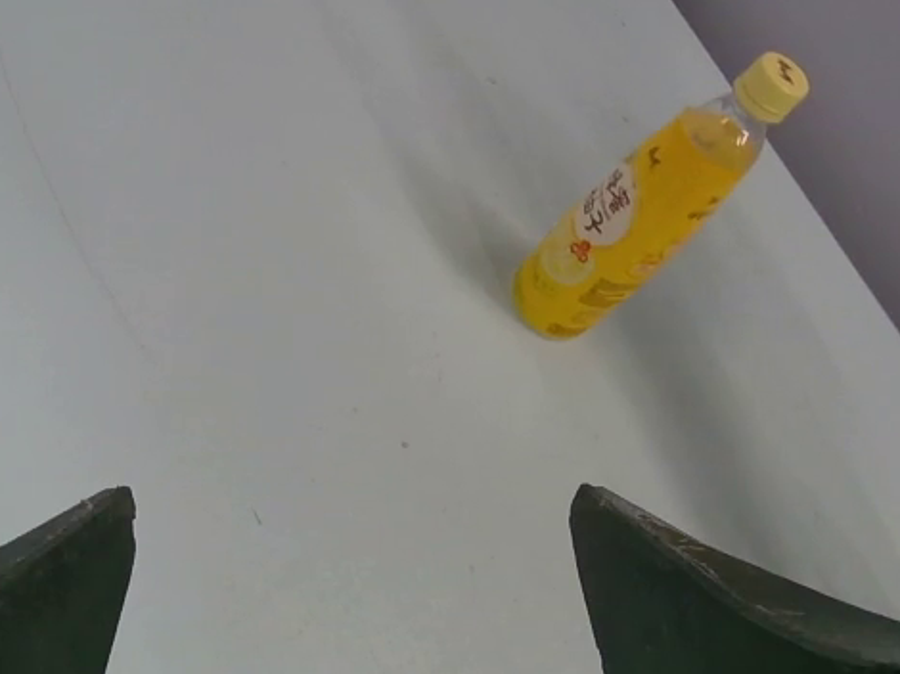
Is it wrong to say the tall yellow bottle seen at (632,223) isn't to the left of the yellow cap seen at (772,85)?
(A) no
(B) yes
B
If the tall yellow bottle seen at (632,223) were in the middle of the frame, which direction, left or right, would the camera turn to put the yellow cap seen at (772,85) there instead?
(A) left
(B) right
B
